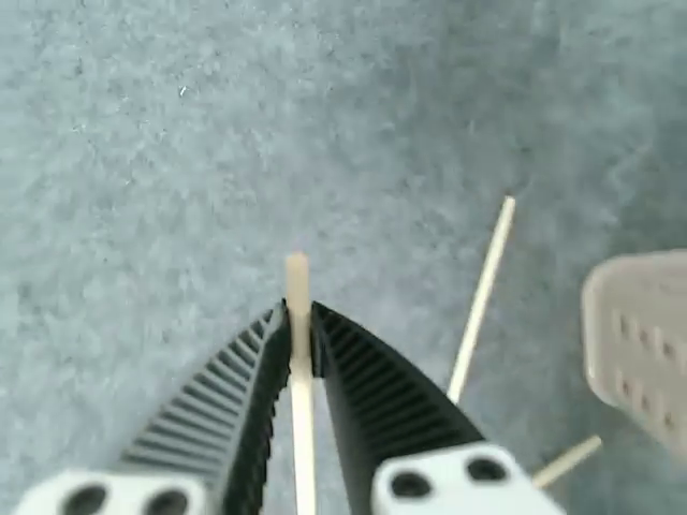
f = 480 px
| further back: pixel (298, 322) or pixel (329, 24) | Pixel (329, 24) |
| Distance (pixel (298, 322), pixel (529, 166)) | 16cm |
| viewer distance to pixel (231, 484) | 8cm |
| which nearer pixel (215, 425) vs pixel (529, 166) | Pixel (215, 425) |
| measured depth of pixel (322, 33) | 24cm |
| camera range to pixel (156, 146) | 25cm |
